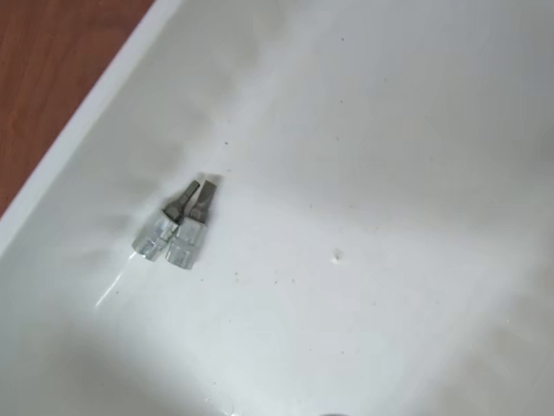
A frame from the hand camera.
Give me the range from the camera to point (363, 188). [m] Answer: 0.18 meters from the camera.
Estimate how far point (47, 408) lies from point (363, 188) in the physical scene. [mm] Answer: About 141 millimeters, straight-line.
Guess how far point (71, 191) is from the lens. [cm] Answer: 15 centimeters from the camera.
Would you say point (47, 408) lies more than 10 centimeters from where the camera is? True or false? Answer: True
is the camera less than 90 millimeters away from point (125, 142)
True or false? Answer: False
